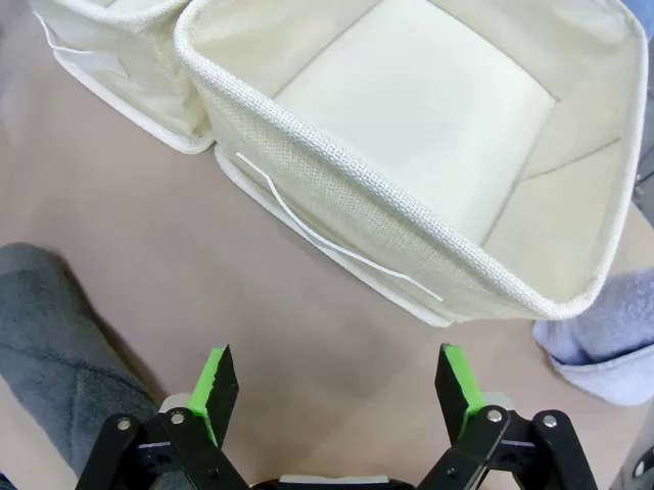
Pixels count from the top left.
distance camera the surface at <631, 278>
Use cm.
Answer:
It's 17.4 cm away.
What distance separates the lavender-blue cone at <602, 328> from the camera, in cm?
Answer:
It's roughly 19.6 cm from the lens.
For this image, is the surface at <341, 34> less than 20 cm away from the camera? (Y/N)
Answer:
N
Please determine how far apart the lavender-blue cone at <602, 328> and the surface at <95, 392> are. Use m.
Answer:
That's roughly 0.315 m.
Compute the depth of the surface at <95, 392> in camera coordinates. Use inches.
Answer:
It's roughly 6.6 in from the lens.
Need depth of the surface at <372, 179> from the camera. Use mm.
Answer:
The camera is 123 mm from the surface at <372, 179>.
